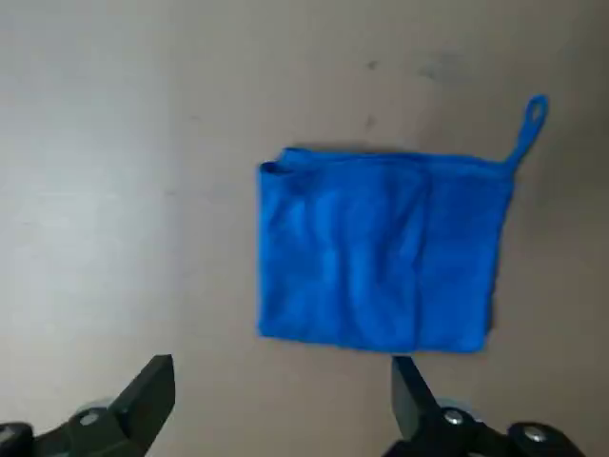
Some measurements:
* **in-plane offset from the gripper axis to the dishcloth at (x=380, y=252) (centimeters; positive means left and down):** -6.0, -2.7
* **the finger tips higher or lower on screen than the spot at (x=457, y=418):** higher
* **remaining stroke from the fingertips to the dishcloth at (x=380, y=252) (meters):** 0.105
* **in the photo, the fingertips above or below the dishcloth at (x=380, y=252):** below
